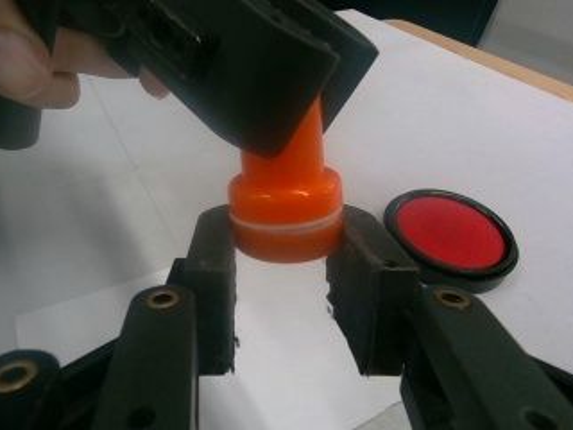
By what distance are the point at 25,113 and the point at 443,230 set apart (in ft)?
0.684

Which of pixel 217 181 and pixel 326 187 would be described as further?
pixel 217 181

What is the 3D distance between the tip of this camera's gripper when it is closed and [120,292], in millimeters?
109

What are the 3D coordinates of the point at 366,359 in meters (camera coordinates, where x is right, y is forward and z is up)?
(0.016, 0.080, -0.029)

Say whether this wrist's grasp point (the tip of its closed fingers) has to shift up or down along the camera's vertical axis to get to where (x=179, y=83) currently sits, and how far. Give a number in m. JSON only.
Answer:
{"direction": "up", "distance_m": 0.032}

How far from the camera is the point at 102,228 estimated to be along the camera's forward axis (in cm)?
21.1

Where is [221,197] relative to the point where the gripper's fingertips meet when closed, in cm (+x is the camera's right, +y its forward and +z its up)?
(-3.9, 12.7, 1.7)

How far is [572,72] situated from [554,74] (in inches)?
2.24

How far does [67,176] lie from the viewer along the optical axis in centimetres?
24.0

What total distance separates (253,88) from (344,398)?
0.134 metres

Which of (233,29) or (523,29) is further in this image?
(523,29)

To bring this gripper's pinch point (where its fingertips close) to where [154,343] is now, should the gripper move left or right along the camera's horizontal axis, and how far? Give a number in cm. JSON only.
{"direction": "left", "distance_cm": 1.7}

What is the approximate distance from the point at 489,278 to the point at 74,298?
20.1cm

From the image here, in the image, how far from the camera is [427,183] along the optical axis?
271mm

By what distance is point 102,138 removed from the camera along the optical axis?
275mm

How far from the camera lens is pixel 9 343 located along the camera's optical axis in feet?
0.515

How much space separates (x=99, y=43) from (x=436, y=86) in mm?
336

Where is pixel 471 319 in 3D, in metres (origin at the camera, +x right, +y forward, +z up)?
(0.030, 0.067, -0.017)

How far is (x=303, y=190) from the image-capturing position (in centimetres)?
7.3

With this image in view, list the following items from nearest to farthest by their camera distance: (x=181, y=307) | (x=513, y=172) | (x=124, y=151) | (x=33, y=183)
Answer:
(x=181, y=307), (x=33, y=183), (x=124, y=151), (x=513, y=172)

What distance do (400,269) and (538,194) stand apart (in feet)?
0.814

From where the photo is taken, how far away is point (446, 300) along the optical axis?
0.071m

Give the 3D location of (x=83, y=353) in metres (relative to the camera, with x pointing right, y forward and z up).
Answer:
(-0.087, 0.158, -0.059)

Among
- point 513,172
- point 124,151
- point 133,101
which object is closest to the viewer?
point 124,151

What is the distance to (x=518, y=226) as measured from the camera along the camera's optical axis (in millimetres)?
246

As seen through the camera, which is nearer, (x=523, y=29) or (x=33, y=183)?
(x=33, y=183)

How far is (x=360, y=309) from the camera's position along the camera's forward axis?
0.262 feet
